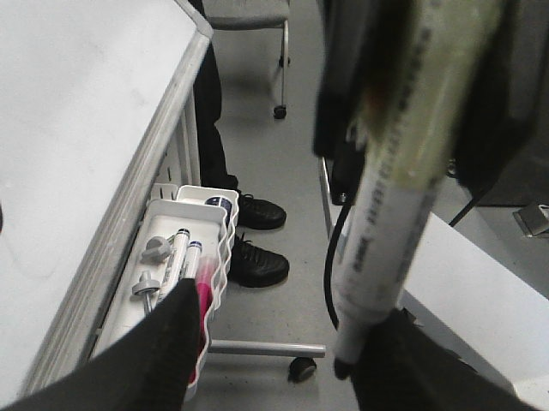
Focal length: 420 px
The z-distance from the camera to pixel <328, 382> is 1043 mm.
For pixel <226, 331> versus pixel <431, 249>, the deeper object is pixel <226, 331>.
Pixel <426, 146> has a depth from the camera of 75 mm.
Seen from the camera, pixel <136, 97> lies at a depth of 319 mm.
The scene depth at pixel <225, 220> is 457 mm.
The distance between the camera and pixel <268, 331> comes out to 1128 mm.
The distance separating pixel <426, 146> and pixel <225, 220> is roughly 392 mm.
